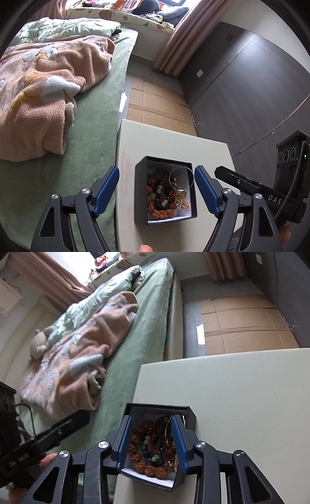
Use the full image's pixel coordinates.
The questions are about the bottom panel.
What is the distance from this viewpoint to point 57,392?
0.30m

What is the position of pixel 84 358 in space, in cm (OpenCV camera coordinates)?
(-19.8, -5.6, 34.5)

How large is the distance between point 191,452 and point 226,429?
141 millimetres

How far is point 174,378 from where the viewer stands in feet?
0.87

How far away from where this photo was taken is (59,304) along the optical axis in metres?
1.55

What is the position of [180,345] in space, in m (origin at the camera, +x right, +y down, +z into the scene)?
(0.134, -0.174, 0.696)

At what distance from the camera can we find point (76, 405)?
0.30 meters

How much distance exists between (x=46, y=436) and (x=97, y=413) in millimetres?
240

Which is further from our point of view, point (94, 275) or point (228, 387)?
point (94, 275)

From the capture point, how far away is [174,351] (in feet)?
1.93

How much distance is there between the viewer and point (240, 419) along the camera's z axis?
0.561 ft

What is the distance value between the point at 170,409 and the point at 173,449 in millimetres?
59

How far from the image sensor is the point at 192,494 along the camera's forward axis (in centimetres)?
14.2

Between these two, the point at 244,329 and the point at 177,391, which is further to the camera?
the point at 244,329

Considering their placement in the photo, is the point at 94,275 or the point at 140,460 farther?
the point at 94,275

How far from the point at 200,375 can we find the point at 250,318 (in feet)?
2.90

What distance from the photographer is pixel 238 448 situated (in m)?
0.15
